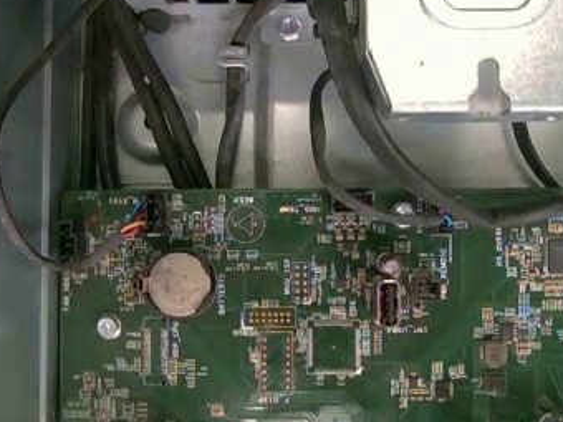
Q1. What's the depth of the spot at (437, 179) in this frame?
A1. 222 mm

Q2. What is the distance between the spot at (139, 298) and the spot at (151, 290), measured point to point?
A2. 8 mm

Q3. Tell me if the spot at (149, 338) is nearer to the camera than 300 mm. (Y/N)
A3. Y

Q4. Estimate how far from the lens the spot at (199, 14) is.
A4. 230 mm

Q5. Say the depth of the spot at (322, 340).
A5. 209 mm

